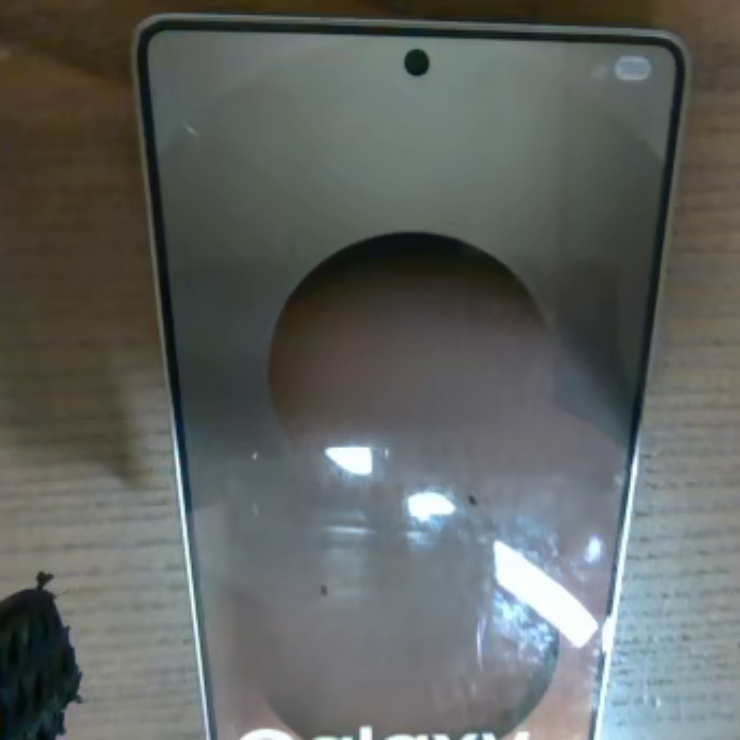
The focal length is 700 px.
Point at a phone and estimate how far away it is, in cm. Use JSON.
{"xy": [411, 171], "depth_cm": 10.1}
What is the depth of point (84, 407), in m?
0.119
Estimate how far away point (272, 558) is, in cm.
12.2
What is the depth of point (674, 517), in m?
0.136
